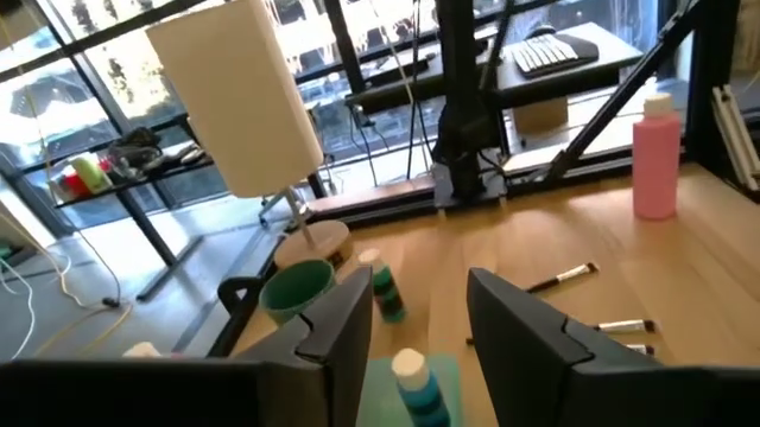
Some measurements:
Looking down the gripper's axis, how far ahead of the tips is the dark green cup?
0.301 metres more.
distance left right from fingers to the dark green cup?
0.110 metres left, roughly.
